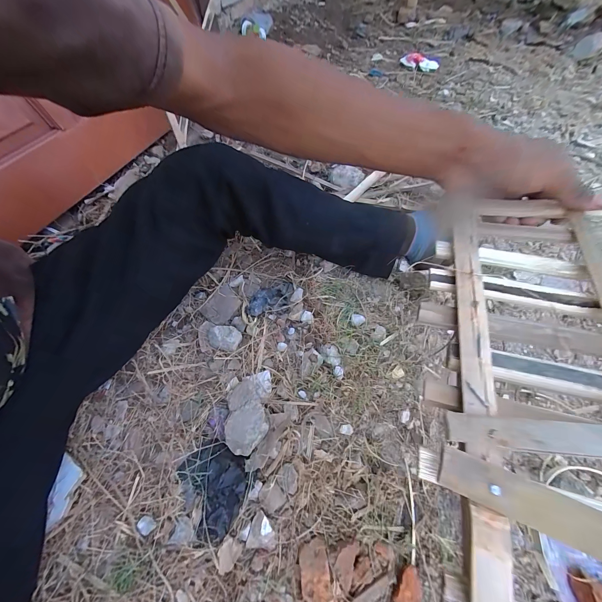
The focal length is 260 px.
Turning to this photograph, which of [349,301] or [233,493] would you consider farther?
[349,301]

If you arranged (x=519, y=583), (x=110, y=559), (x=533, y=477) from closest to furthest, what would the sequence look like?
(x=110, y=559)
(x=519, y=583)
(x=533, y=477)

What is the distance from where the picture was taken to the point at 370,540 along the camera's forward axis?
0.342 meters

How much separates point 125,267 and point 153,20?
0.329 metres

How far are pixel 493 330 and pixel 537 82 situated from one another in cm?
146.3

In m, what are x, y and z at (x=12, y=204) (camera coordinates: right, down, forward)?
(-0.701, -0.234, 0.641)

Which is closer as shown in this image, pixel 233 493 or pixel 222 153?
pixel 233 493

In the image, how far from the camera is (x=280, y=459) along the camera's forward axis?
15.22 inches

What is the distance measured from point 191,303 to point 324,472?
361mm

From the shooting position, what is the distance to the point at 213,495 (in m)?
0.347

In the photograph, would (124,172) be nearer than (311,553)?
No

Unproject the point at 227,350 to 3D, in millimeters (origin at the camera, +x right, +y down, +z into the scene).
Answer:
(-127, 86, 458)

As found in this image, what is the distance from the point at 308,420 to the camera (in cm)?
40.2

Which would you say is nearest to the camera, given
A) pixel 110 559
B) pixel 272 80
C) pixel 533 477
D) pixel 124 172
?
pixel 272 80

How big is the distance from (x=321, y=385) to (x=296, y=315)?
0.455ft

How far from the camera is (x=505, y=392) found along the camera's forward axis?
463 millimetres

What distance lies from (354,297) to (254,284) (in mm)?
204

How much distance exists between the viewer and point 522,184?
0.233 m

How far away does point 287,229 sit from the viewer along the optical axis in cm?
46.4

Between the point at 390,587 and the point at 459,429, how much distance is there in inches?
12.87

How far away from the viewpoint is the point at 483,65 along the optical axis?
113.1 centimetres

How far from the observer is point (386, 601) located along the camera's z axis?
319 mm

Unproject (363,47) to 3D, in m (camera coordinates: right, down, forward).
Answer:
(0.284, -1.150, 1.198)
